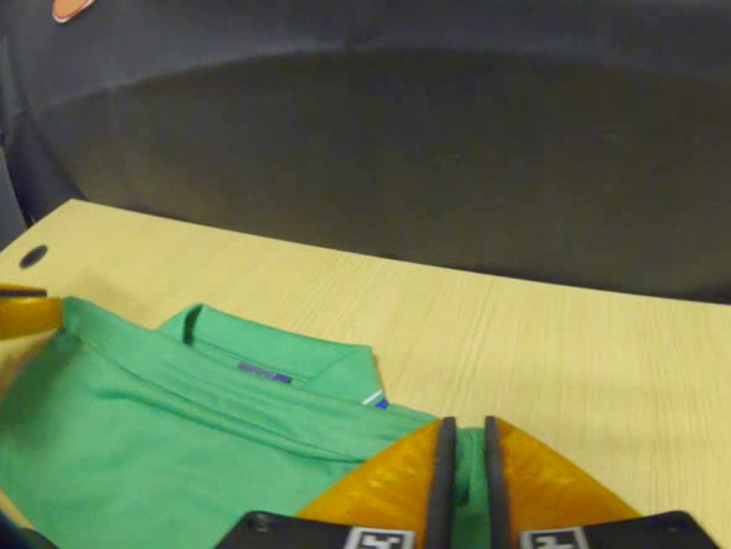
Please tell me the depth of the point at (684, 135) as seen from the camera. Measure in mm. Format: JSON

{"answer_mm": 165}

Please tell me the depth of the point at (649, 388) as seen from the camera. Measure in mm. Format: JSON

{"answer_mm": 188}

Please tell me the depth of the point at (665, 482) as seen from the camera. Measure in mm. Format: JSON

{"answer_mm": 136}

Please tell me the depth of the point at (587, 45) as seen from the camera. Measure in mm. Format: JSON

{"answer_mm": 157}

